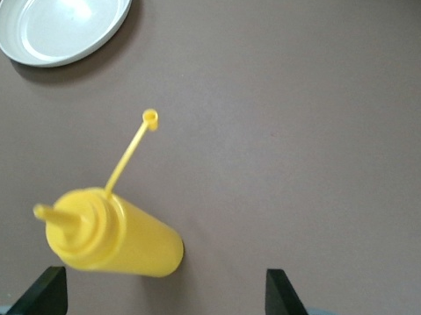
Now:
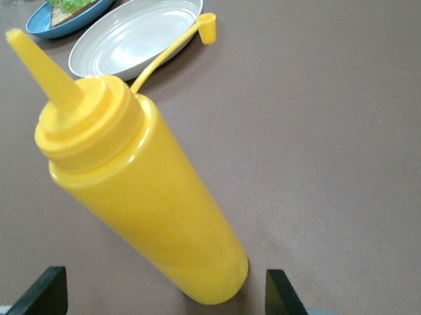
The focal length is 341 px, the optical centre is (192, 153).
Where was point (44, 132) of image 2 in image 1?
[57, 245]
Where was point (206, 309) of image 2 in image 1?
[156, 279]
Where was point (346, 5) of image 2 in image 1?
[264, 0]
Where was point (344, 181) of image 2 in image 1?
[250, 182]
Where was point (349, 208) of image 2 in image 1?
[252, 204]
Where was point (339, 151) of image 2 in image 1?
[248, 156]
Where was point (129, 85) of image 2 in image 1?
[66, 69]
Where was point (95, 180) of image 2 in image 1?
[93, 265]
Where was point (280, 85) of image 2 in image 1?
[206, 86]
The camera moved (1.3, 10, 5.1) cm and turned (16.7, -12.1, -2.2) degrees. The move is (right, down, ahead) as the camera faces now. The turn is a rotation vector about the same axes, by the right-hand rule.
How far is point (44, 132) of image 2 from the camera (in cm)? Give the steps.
Match in image 1: (57, 245)
Lens distortion: small
Corrected for the turn = (57, 245) rotated by (-16.7, 12.1, 2.2) degrees = (118, 350)
Disparity in y = 350 − 132 = 218 px
Pixels from centre = 350 − 153 = 197 px
Depth = (focal length × move down − pixels from centre × move ahead) ÷ disparity = (341 × 10 − 197 × 5.1) ÷ 218 = (3410 − 1004.7) ÷ 218 = 2405.3 ÷ 218 = 11.0 cm
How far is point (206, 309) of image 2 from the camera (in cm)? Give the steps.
Match in image 1: (156, 279)
Lens distortion: small
Corrected for the turn = (156, 279) rotated by (-16.7, 12.1, 2.2) degrees = (221, 409)
Disparity in y = 409 − 309 = 100 px
Pixels from centre = 409 − 153 = 256 px
Depth = (focal length × move down − pixels from centre × move ahead) ÷ disparity = (341 × 10 − 256 × 5.1) ÷ 100 = (3410 − 1305.6) ÷ 100 = 2104.4 ÷ 100 = 21.0 cm
